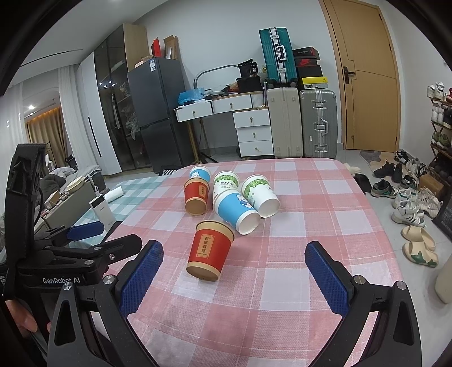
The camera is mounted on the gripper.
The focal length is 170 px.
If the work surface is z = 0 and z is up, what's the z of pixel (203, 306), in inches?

It's 0.0 in up.

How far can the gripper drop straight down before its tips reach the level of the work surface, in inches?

The drop is 6.1 in.

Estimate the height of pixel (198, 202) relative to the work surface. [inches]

Its height is 1.6 in.

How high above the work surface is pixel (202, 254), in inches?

It's 2.3 in up.

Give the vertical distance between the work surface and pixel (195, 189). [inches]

It's 2.3 in up.

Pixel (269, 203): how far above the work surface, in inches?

It's 1.6 in up.

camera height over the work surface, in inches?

The camera is at 9.9 in.

